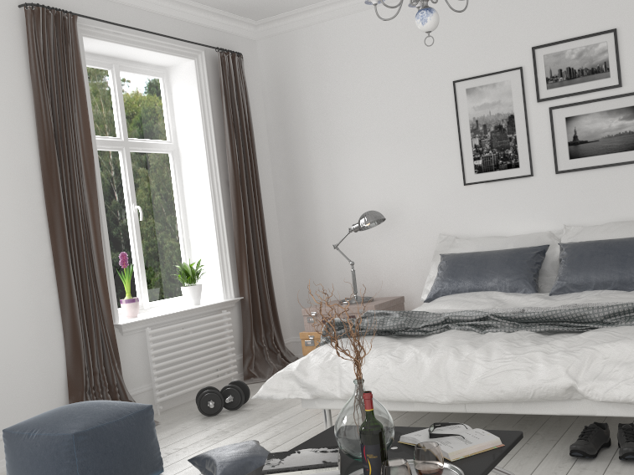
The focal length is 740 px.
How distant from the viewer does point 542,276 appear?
5.11 metres

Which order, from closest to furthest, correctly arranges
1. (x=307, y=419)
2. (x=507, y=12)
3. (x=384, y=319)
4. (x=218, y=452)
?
(x=218, y=452) < (x=384, y=319) < (x=307, y=419) < (x=507, y=12)

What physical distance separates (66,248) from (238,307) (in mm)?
1809

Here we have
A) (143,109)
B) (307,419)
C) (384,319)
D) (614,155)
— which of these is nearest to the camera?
(384,319)

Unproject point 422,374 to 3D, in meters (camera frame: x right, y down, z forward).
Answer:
(0.50, 0.65, 3.49)

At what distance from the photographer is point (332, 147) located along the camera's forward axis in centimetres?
636

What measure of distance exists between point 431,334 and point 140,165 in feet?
9.67

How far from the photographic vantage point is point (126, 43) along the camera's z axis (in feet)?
17.7

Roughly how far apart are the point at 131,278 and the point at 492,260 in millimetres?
2671

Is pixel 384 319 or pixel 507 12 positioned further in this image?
pixel 507 12

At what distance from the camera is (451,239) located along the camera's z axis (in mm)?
5684

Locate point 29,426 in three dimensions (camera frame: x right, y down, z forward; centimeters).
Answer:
(-135, 89, 353)

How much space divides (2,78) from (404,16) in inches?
119

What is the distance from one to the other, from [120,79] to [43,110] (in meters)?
1.18

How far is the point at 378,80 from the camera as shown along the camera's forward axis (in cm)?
609

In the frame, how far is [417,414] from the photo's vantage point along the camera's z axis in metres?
4.32

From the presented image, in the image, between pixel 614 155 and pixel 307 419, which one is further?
pixel 614 155

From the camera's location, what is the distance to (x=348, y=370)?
3716mm

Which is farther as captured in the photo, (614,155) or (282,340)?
(282,340)

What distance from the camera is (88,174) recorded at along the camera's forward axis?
484 cm

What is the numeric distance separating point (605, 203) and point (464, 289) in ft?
3.95

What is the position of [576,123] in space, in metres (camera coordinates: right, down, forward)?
(1.86, -0.82, 5.27)

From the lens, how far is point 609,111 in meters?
5.15
